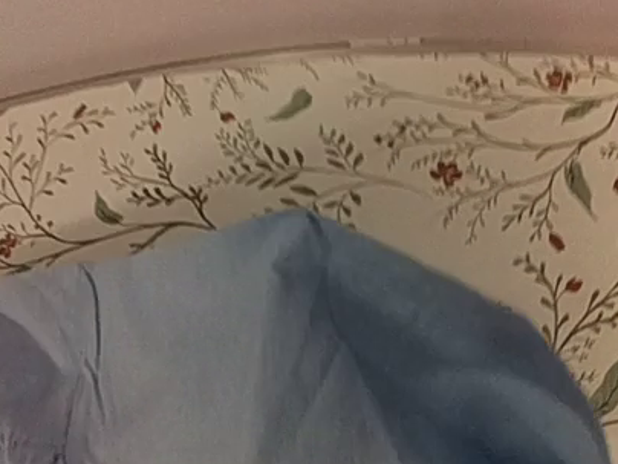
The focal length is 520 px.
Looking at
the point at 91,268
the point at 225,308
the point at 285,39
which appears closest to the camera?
the point at 225,308

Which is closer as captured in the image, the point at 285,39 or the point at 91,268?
the point at 91,268

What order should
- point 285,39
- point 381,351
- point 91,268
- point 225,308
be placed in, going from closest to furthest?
point 381,351 → point 225,308 → point 91,268 → point 285,39

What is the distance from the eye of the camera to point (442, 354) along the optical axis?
21.4cm

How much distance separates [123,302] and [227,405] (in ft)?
0.248

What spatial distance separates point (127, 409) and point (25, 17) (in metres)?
0.227

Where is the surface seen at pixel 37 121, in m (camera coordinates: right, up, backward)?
(-0.181, 0.073, -0.311)

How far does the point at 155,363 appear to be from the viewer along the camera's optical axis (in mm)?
243

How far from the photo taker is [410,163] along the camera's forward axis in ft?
0.855

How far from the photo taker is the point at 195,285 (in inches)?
9.87

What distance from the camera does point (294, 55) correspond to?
0.295m

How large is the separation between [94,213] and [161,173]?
0.045m

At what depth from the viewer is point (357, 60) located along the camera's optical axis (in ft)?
0.942

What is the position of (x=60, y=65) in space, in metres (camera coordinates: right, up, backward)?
(-0.165, 0.109, -0.307)

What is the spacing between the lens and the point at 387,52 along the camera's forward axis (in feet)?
0.940

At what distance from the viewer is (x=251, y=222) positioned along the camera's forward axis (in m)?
0.259

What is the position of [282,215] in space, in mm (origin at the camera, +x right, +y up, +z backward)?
(-13, 8, -257)

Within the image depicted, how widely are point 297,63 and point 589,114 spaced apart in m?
0.169

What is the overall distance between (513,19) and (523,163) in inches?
3.57

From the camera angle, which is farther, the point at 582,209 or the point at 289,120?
the point at 289,120

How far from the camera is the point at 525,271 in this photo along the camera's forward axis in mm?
234

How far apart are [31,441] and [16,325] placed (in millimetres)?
64

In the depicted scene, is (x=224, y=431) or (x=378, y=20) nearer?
(x=224, y=431)
